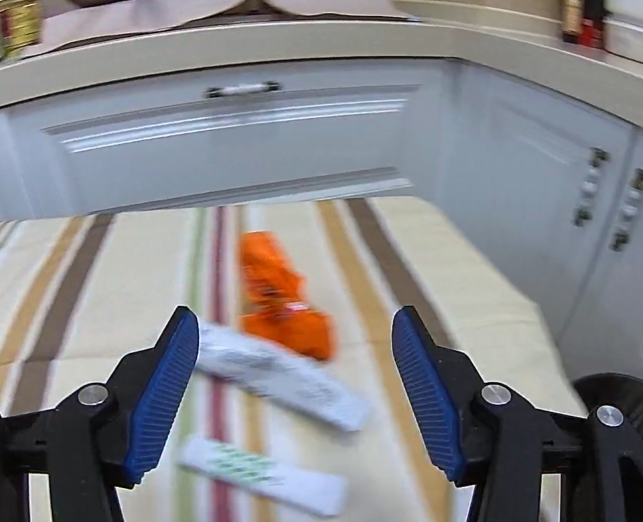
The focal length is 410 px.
[request] I want to know how far the orange wrapper seen at (286, 310) is from the camera.
[reply] 24.8 cm.
[request] Could you estimate how far the long white wrapper seen at (296, 379) is from the camera?
[reply] 22.2 cm.
[request] Say the depth of the beige counter seen at (229, 48).
[reply] 53.9 cm.
[request] Say whether the spot at (217, 222) is located less than 30 cm from the camera that shot this. Reply YES or NO.
[reply] NO.
[request] how far away is the spot at (235, 350) from the camera in this shot
[reply] 23.5 cm.
